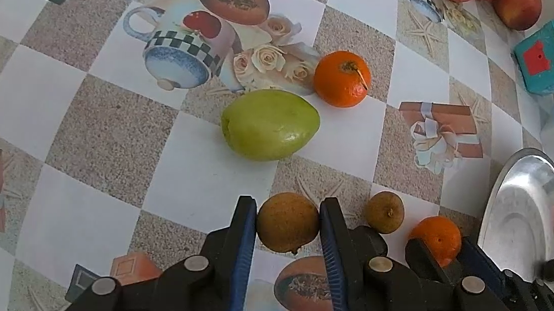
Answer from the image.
required jaw opening for the green fruit at (266, 125) ... 0.037 meters
length (the green fruit at (266, 125)) ... 0.053 meters
closer: the small brown round fruit at (288, 215) or the green fruit at (266, 125) ... The small brown round fruit
